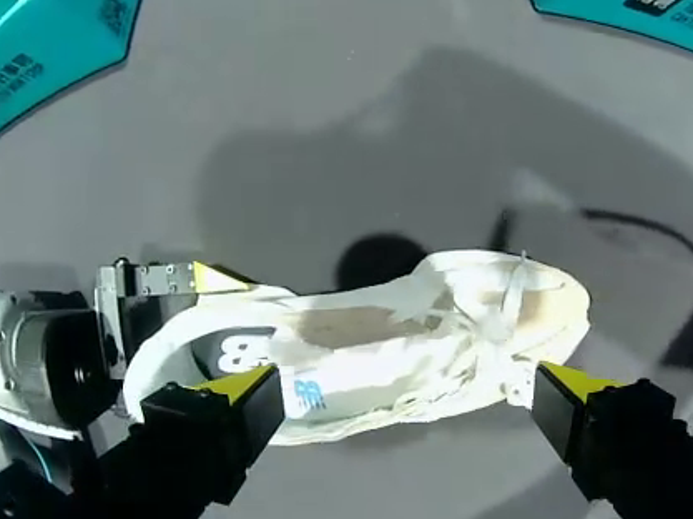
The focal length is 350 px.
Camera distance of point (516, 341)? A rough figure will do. Around 18 cm.
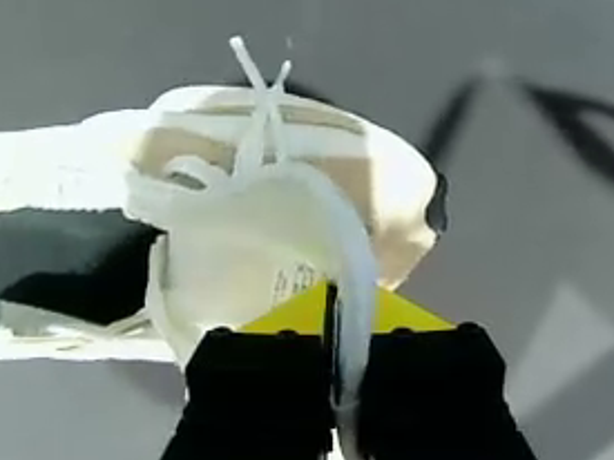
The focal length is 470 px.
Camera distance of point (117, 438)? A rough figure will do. Around 24 cm.
